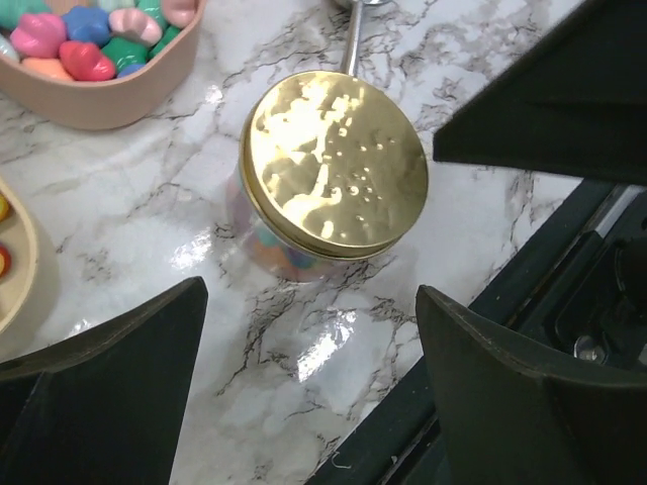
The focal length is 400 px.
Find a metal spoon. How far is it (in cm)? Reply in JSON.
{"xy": [349, 65], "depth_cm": 24.1}
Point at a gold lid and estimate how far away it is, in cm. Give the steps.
Location: (334, 167)
Edges: (265, 97), (402, 234)
Span in the image = sqrt((402 - 265)**2 + (234 - 97)**2) = 194 px
True span ~ 7.9 cm
Distance from the camera = focal length * true span / span in the image = 400 * 7.9 / 194 = 16.3 cm
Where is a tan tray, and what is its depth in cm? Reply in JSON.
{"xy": [30, 285], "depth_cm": 13.2}
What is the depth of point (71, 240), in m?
0.18
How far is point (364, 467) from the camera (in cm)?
20.3
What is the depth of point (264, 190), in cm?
14.8
